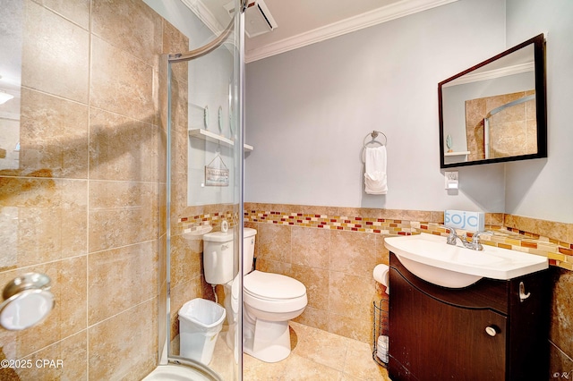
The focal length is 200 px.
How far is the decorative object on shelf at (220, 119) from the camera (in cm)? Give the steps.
Endpoints: (220, 105), (220, 133)
Actual size ~ 14.0 cm
Size in pixels = 133 - 105 = 28 px
Depth = focal length * actual size / size in pixels = 200 * 14.0 / 28 = 100.0 cm
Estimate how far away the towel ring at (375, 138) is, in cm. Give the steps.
Endpoints: (363, 139), (387, 139)
Actual size ~ 17.9 cm
Size in pixels = 387 - 363 = 24 px
Depth = focal length * actual size / size in pixels = 200 * 17.9 / 24 = 149.2 cm
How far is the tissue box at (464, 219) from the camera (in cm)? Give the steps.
Endpoints: (443, 219), (484, 222)
Actual size ~ 24.9 cm
Size in pixels = sqrt((484 - 443)**2 + (222 - 219)**2) = 41 px
Depth = focal length * actual size / size in pixels = 200 * 24.9 / 41 = 121.5 cm
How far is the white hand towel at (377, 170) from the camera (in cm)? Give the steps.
Endpoints: (375, 146), (375, 194)
Actual size ~ 33.9 cm
Size in pixels = 194 - 146 = 48 px
Depth = focal length * actual size / size in pixels = 200 * 33.9 / 48 = 141.2 cm
